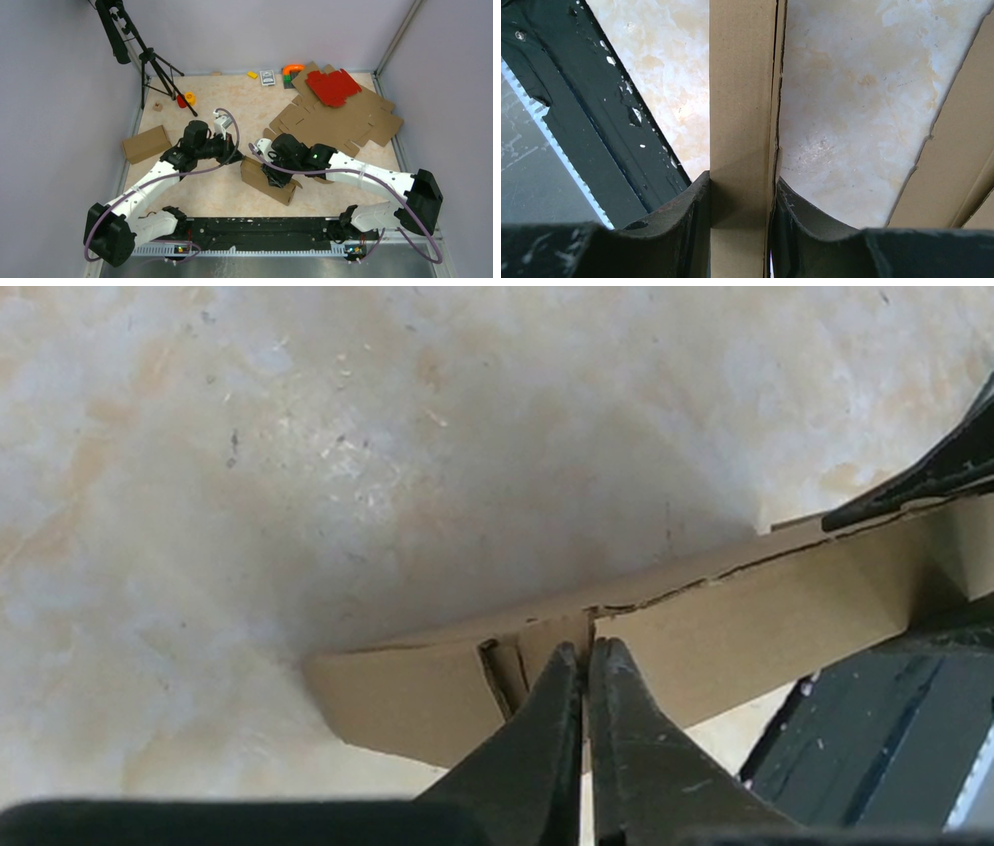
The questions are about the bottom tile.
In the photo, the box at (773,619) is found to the right of the gripper.
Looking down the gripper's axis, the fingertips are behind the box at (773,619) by 4 centimeters.
